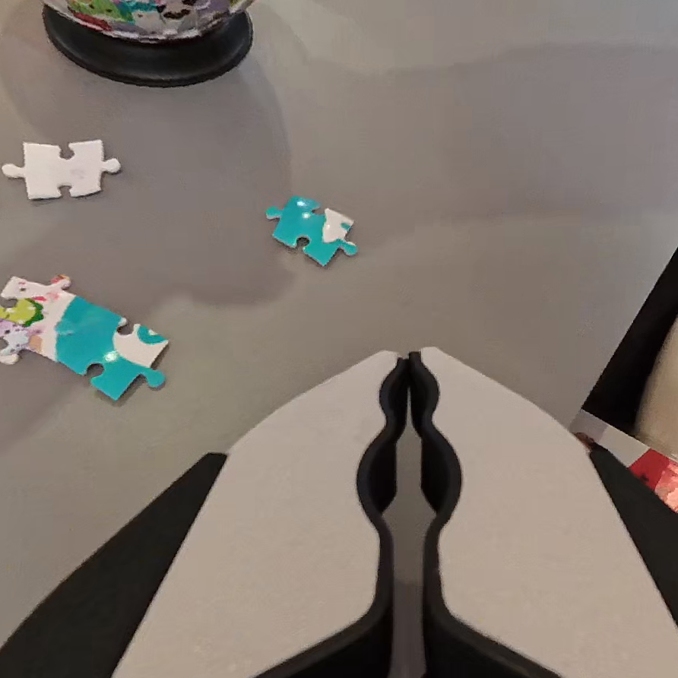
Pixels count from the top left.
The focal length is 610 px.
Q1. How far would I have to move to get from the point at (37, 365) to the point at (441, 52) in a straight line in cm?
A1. Roughly 25.3 cm

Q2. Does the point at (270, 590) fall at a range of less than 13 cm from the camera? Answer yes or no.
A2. Yes

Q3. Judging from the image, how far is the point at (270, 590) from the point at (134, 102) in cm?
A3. Roughly 26.6 cm

